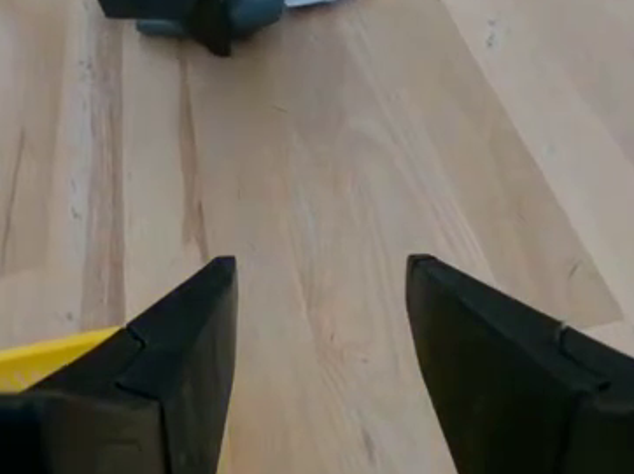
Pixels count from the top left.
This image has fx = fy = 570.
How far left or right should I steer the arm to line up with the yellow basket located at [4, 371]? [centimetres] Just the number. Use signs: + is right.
-12

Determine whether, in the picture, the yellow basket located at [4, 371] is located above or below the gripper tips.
below

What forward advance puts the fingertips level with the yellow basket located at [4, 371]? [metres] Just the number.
0.09

